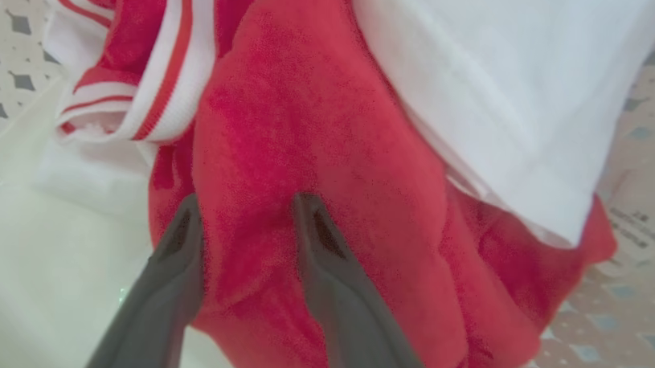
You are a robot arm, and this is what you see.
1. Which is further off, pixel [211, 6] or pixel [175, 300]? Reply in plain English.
I'd go with pixel [211, 6].
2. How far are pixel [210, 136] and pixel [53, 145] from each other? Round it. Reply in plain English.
Looks like 6 cm.
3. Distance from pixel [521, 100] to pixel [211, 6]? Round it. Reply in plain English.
Best guess: 8 cm.
